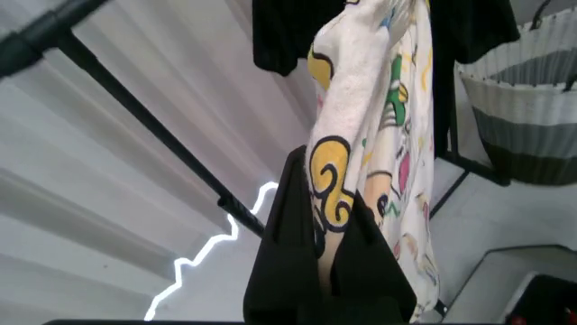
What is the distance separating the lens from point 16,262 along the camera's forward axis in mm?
870

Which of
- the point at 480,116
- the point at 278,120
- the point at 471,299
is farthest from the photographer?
the point at 278,120

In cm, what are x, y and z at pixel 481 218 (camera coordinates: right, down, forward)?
(72.7, 19.7, 107.7)

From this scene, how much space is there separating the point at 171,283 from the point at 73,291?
396 millimetres

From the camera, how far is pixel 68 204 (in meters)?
0.89

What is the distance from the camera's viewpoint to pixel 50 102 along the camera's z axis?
752mm

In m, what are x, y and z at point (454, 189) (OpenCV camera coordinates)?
(0.680, 0.098, 1.172)

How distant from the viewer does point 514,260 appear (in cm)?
72.5

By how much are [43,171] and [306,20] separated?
819 millimetres

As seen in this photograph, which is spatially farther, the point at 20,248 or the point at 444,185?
the point at 444,185

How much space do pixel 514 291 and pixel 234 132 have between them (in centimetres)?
99.8

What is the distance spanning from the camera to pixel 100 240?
1.05 metres

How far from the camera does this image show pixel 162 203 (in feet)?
3.70

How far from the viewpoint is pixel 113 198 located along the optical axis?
0.99 m

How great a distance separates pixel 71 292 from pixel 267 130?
95.5cm

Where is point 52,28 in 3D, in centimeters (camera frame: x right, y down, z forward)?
(-26.4, -15.5, 32.8)

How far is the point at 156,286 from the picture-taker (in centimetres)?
130.3

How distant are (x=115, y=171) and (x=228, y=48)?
549 millimetres

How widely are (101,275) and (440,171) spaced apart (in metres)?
1.41

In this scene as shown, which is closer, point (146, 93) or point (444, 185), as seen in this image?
point (146, 93)

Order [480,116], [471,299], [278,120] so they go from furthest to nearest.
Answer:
1. [278,120]
2. [480,116]
3. [471,299]

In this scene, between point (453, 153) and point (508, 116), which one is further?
point (453, 153)

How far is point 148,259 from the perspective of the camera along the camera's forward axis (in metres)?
1.23
